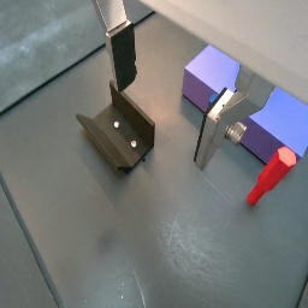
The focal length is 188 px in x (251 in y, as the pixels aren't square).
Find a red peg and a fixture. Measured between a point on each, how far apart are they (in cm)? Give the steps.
Red peg: at (272, 177), depth ≈ 24.6 cm
Fixture: at (118, 134), depth ≈ 36.1 cm
Difference in the image plane ≈ 22.9 cm
Depth difference = 36.1 - 24.6 = 11.5 cm
Distance = √(difference in the image plane² + depth difference²) = √(22.9² + 11.5²) = 25.6 cm
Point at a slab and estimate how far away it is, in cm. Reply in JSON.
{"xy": [207, 78], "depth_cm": 35.7}
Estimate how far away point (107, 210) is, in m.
0.30
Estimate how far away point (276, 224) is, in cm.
29.3
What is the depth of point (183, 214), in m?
0.30
